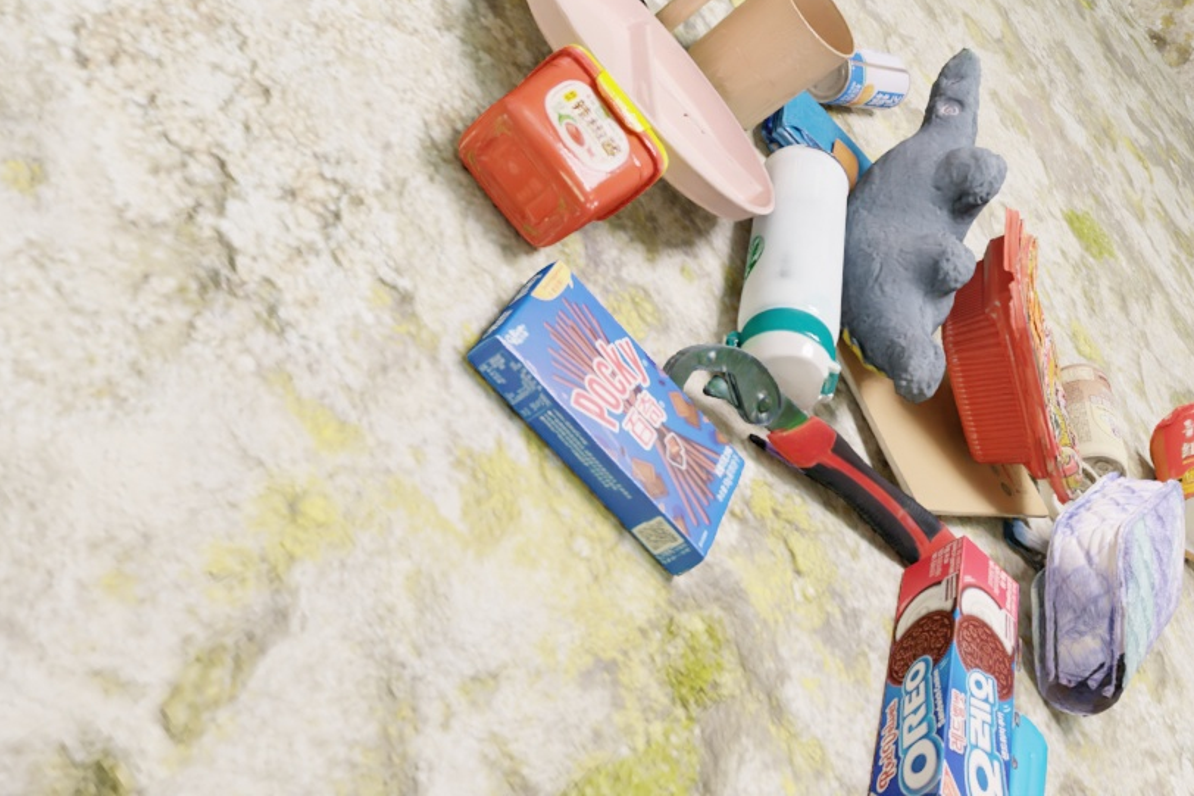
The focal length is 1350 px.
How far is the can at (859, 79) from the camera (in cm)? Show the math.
Edge pixels: (808, 89), (908, 92)
Physical span across the view ≈ 8.9 cm
Apparent span = √((908 − 808)² + (92 − 89)²) = 100 px
Depth = focal length × physical span / apparent span = 1350 × 8.9 / 100 = 120.2 cm
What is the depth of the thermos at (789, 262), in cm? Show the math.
Edge pixels: (810, 147), (799, 408)
Physical span across the view ≈ 17.3 cm
Apparent span = √((810 − 799)² + (408 − 147)²) = 261 px
Depth = focal length × physical span / apparent span = 1350 × 17.3 / 261 = 89.5 cm
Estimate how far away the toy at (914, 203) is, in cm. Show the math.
Edge pixels: (970, 48), (871, 367)
Physical span across the view ≈ 24.2 cm
Apparent span = √((970 − 871)² + (367 − 48)²) = 334 px
Depth = focal length × physical span / apparent span = 1350 × 24.2 / 334 = 97.8 cm
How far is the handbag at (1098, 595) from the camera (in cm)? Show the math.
Edge pixels: (1115, 475), (1091, 714)
Physical span across the view ≈ 17.7 cm
Apparent span = √((1115 − 1091)² + (714 − 475)²) = 240 px
Depth = focal length × physical span / apparent span = 1350 × 17.7 / 240 = 99.6 cm
